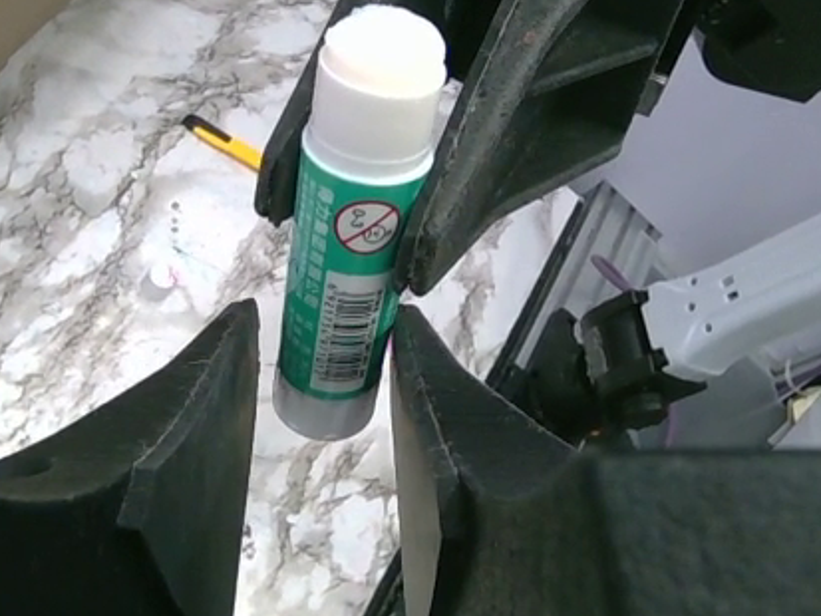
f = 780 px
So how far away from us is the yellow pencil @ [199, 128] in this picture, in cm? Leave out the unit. 61.6
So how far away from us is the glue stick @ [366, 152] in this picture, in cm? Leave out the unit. 10.5
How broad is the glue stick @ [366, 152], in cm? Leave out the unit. 1.6
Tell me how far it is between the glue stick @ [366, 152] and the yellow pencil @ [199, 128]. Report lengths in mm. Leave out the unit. 530
